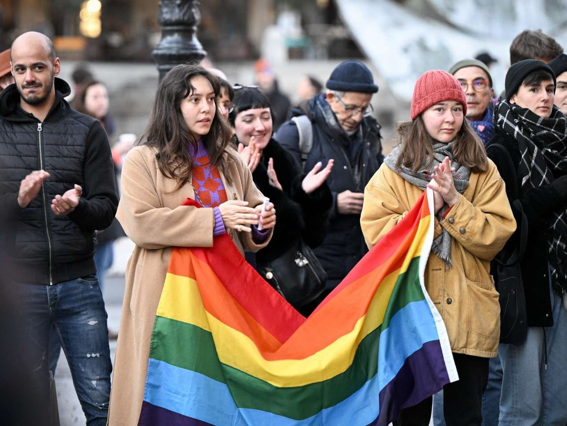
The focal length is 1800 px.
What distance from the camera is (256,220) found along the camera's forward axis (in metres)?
8.24

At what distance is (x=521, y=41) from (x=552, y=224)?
8.34 feet

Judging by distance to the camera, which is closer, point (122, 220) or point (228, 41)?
point (122, 220)

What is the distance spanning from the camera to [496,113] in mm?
9477

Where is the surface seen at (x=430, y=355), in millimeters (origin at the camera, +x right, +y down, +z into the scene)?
(666, 644, 8152)

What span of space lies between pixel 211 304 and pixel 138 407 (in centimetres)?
58

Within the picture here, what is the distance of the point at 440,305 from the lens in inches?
328

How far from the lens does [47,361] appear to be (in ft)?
30.3

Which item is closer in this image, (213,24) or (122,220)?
(122,220)

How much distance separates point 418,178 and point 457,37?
31792 millimetres

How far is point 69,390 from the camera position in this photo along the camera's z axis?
13034 millimetres

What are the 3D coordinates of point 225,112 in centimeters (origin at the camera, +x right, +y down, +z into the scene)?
(-32, -55, 983)

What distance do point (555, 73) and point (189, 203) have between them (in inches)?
119

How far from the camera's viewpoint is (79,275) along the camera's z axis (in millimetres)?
9093

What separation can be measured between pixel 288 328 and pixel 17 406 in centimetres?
348

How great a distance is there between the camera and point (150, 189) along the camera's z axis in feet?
27.3

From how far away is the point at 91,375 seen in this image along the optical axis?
9.08m

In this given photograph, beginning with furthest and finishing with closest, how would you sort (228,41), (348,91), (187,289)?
(228,41), (348,91), (187,289)

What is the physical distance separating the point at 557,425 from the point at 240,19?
70.4m

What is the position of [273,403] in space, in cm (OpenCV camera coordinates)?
(-5, 88, 831)

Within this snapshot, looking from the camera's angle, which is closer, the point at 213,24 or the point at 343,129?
the point at 343,129

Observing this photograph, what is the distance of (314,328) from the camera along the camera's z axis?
338 inches

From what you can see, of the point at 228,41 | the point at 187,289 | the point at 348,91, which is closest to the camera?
the point at 187,289
